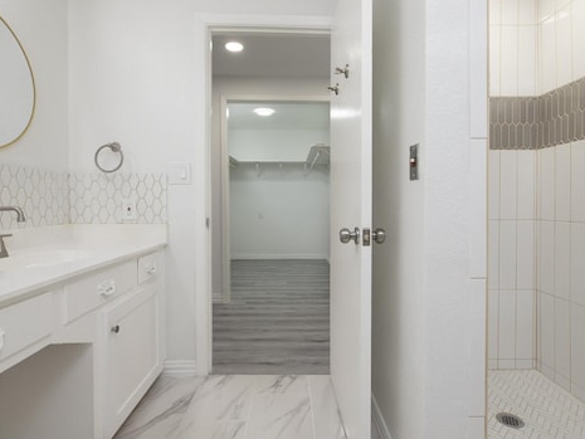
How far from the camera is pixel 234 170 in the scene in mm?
6520

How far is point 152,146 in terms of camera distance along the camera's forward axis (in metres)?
2.01

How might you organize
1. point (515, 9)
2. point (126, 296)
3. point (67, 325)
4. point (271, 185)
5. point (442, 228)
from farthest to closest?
point (271, 185) > point (515, 9) > point (126, 296) > point (67, 325) > point (442, 228)

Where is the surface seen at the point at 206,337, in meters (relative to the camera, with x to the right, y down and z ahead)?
(-0.51, 0.70, 2.07)

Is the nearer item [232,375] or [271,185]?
[232,375]

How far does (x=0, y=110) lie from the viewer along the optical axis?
1.54 meters

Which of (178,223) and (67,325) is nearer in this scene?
(67,325)

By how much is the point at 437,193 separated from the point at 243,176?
576 cm

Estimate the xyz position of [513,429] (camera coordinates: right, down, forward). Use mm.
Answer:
(991, 935, 1564)

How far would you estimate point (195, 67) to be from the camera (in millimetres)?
1964

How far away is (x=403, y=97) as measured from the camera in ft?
3.72

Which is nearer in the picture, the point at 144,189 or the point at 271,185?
the point at 144,189

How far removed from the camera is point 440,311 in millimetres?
964

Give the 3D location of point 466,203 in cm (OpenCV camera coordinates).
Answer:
(49, -5, 94)

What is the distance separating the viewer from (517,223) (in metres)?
1.98

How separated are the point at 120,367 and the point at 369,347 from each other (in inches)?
41.7

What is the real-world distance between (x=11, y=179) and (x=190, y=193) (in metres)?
0.83

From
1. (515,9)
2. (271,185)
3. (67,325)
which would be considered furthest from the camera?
(271,185)

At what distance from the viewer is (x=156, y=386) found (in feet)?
6.38

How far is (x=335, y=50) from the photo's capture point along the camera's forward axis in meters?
1.66

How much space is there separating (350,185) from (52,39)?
1.86 m

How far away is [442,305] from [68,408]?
137 centimetres

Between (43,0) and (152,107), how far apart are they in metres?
0.75
